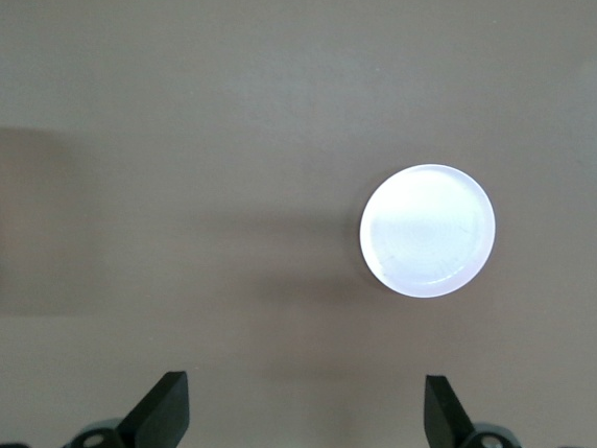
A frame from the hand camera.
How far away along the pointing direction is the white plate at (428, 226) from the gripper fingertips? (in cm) 40.3 cm forward.
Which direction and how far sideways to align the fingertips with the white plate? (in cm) Around 14.2 cm to the right.
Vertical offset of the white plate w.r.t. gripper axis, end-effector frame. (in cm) You need 3.0 cm up.
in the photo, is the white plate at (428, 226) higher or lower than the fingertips The white plate at (428, 226) is higher in the photo.
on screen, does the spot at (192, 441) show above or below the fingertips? In the image, the spot at (192, 441) is below the fingertips.
